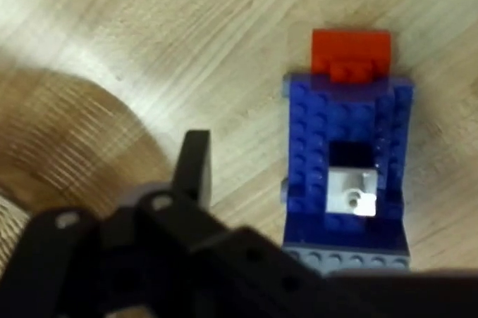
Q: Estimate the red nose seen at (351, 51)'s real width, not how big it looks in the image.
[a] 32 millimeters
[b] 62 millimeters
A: a
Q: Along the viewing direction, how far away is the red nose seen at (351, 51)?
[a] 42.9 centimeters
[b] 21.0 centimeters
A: b
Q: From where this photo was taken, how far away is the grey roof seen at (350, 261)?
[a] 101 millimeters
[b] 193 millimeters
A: b
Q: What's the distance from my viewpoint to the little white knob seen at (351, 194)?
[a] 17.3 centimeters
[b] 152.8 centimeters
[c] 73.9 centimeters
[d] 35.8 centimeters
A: a
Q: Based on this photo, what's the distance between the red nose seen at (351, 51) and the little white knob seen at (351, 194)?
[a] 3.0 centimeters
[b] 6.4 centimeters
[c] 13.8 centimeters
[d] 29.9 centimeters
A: b
